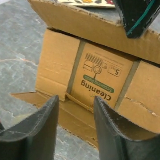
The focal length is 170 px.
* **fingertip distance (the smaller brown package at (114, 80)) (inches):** 4
